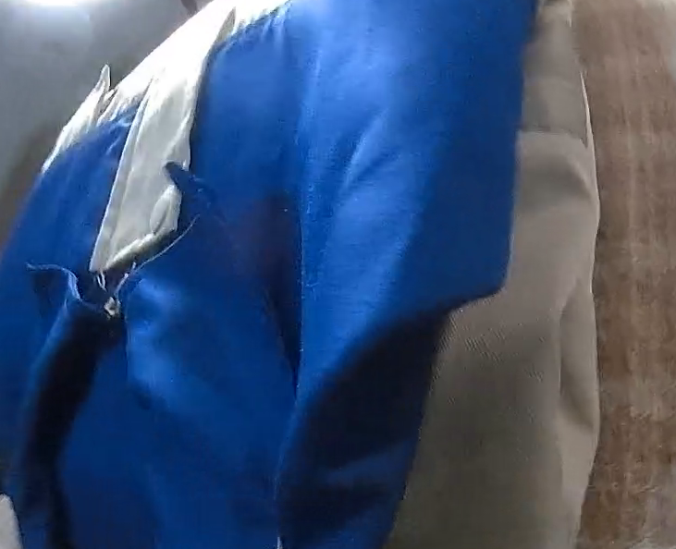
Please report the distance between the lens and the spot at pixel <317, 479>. 8.3 cm or so.
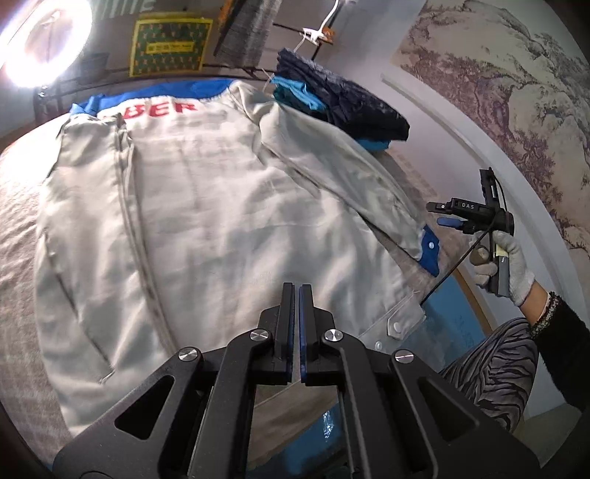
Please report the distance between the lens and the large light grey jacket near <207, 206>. 25.4 cm or so.
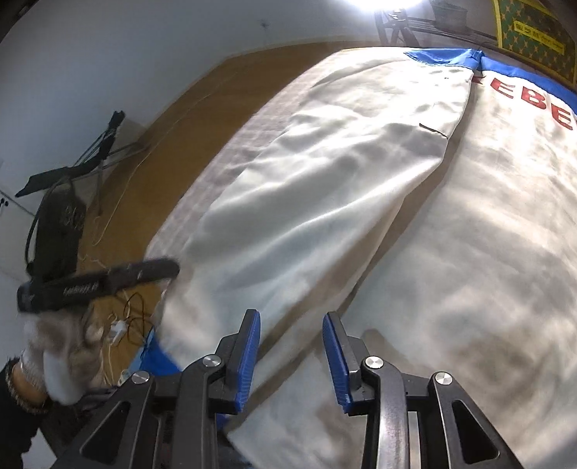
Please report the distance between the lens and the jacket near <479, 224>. 13.3 cm or so.
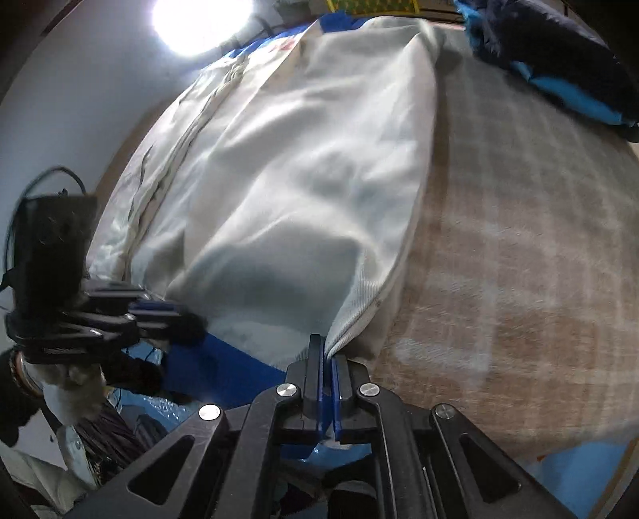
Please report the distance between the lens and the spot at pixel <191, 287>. 15.5 cm or so.
